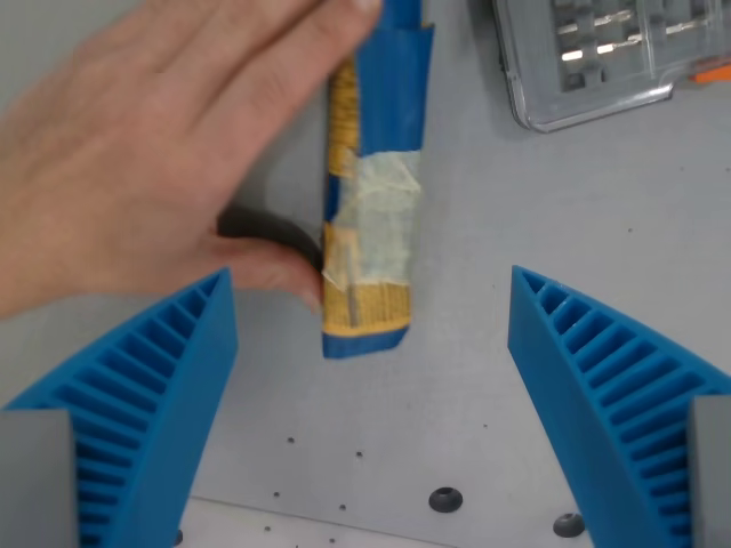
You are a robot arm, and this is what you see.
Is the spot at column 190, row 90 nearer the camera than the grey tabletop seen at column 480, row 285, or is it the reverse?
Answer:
spot at column 190, row 90
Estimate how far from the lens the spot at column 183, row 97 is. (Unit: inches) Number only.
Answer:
8.4
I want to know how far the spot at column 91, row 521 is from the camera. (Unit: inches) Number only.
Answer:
3.7
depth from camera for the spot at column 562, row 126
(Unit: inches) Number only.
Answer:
10.6
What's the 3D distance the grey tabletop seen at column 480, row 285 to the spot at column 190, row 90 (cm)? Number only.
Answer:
16.2
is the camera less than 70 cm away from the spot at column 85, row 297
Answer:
Yes.
